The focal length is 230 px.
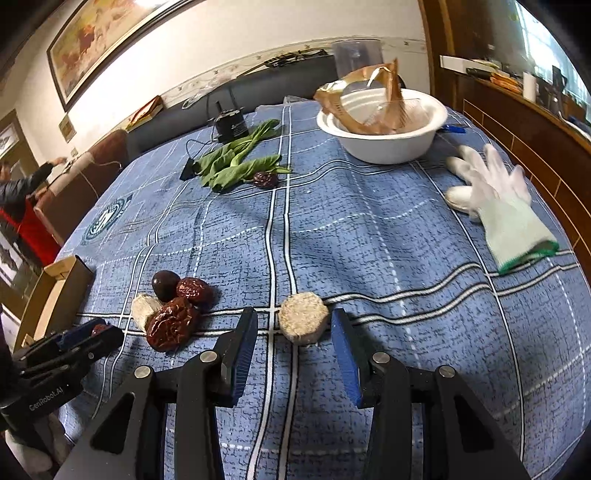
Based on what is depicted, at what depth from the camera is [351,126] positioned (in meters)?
0.21

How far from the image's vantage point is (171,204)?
272 millimetres

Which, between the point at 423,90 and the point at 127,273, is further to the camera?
the point at 423,90

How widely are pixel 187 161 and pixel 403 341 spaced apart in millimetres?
360

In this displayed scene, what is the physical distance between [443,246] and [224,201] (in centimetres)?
20.9

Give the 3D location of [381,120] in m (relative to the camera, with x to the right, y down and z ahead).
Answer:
(0.091, -0.136, 0.189)

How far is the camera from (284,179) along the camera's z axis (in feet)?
0.79

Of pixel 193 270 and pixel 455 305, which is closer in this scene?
pixel 455 305

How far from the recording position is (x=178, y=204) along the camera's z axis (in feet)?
0.86

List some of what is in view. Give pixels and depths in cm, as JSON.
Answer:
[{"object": "pale cake", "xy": [304, 318], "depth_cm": 11.7}]

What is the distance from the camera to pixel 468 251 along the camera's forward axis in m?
0.12

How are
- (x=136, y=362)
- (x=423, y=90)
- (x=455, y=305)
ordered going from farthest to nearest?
1. (x=423, y=90)
2. (x=136, y=362)
3. (x=455, y=305)

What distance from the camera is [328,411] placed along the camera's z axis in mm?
94

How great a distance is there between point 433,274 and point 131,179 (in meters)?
0.63

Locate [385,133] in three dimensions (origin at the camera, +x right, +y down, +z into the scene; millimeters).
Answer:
(95, -124, 193)

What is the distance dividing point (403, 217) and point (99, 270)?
1.169ft

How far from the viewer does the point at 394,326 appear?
4.52 inches

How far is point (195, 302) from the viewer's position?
0.485 feet
